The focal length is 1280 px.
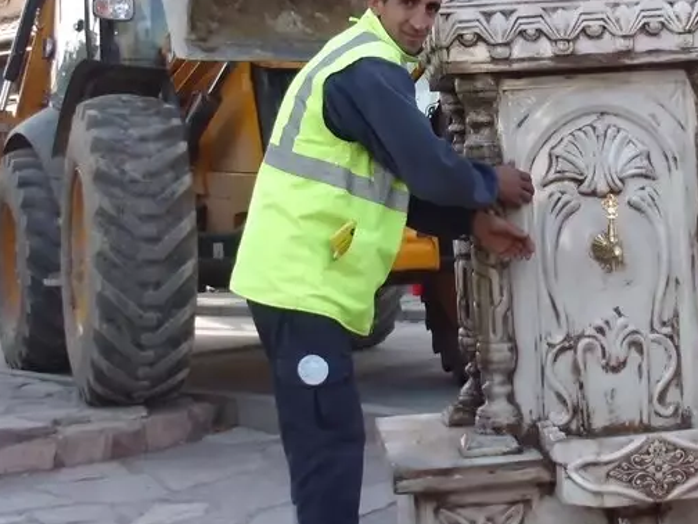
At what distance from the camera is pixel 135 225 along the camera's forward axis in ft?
16.2

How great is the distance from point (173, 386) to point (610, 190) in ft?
8.84

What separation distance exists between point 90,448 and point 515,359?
2.43 meters

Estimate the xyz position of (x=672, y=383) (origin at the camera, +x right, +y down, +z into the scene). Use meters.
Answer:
(0.79, 0.30, 3.12)

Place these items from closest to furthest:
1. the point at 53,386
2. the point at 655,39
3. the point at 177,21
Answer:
the point at 655,39 < the point at 177,21 < the point at 53,386

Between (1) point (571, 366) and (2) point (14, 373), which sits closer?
(1) point (571, 366)

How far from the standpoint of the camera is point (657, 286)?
3122 mm

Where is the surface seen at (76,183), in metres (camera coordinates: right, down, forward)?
(-1.14, -0.34, 5.50)

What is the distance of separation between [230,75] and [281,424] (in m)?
2.79

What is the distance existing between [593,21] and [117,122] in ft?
8.48

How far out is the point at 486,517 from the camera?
3.09 metres

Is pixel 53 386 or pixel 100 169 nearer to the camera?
pixel 100 169

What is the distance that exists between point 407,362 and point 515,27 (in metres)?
4.30

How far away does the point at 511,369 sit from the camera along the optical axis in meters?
3.15

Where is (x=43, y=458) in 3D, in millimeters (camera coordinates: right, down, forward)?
(-1143, 728, 5032)

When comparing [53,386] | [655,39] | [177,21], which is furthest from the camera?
[53,386]

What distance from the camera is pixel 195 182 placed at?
5.74 metres

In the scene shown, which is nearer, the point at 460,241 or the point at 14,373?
the point at 460,241

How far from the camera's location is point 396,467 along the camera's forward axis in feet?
10.00

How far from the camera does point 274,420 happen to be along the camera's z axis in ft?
17.8

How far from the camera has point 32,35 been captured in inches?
285

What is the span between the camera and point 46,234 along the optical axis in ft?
20.6

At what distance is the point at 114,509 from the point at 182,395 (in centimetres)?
130
